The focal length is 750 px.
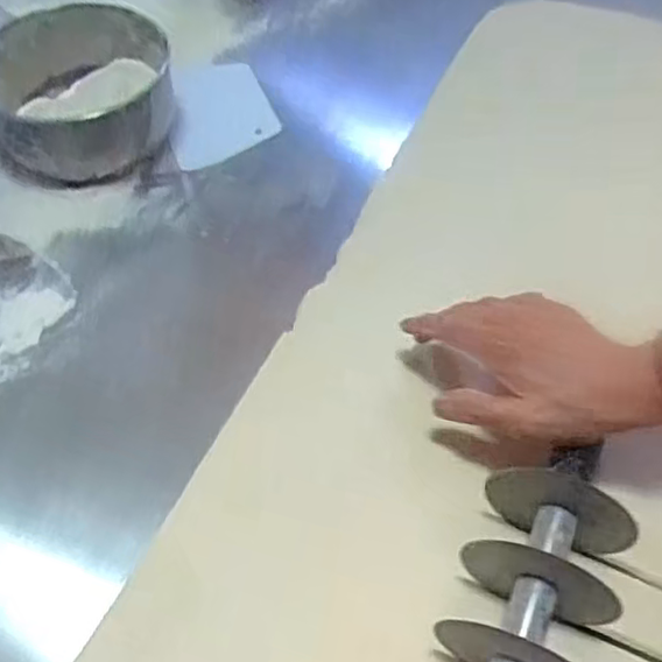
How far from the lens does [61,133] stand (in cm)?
62.1

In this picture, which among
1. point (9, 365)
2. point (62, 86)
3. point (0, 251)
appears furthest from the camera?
point (62, 86)

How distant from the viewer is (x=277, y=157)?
2.203ft

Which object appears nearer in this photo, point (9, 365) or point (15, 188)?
point (9, 365)

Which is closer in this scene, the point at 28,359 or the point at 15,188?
the point at 28,359

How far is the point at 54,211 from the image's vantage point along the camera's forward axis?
0.65m

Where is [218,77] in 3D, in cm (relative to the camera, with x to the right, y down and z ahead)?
(-11.1, -25.0, 74.6)

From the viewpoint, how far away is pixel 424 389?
53.1 centimetres

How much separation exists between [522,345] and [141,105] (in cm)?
38.7

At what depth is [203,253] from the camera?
2.058 ft

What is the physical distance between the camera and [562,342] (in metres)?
0.45

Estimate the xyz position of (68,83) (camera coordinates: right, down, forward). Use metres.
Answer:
(-0.254, -0.239, 0.733)

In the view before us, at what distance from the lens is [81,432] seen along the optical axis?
0.57m

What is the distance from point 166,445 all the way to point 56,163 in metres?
0.26

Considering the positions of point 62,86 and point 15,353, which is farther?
point 62,86

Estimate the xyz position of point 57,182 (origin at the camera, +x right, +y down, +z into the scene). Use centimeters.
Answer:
(-23.6, -12.8, 65.5)

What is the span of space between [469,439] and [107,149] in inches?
15.43

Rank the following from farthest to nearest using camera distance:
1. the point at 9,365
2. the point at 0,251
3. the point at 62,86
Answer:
1. the point at 62,86
2. the point at 0,251
3. the point at 9,365

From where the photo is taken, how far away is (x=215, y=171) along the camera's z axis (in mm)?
680

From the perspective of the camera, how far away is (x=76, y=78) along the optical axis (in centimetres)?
73.7

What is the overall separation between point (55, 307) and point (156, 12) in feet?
1.41

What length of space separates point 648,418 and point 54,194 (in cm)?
50.7

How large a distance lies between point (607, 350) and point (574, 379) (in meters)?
0.03
